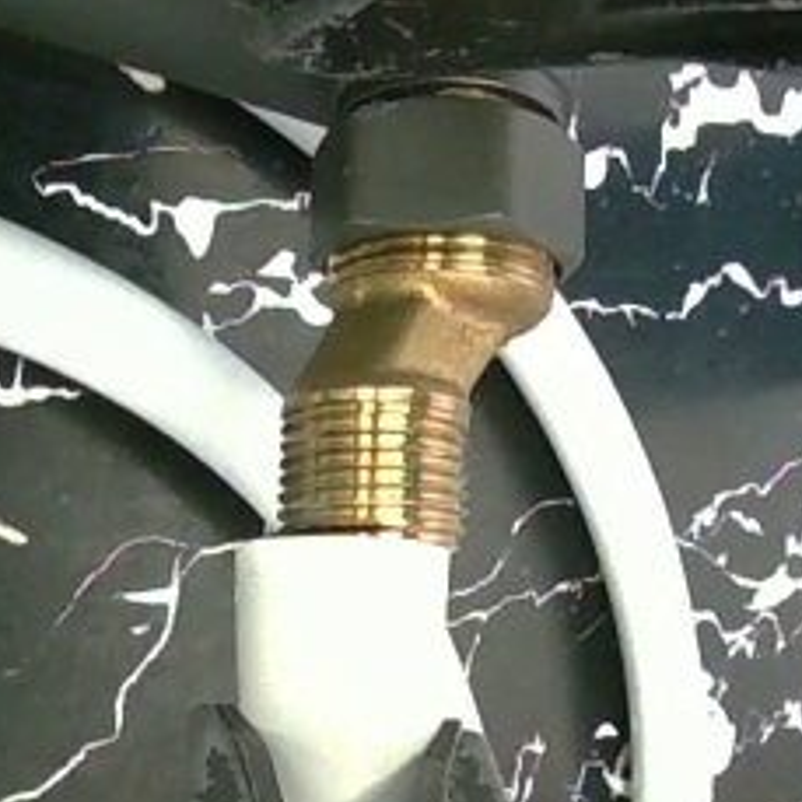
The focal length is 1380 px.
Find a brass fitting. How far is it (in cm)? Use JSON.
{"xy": [429, 302], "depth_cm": 13.8}
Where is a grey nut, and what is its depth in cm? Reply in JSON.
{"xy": [436, 159], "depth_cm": 13.8}
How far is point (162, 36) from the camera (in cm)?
14.4
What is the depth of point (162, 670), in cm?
19.1
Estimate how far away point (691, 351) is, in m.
0.269
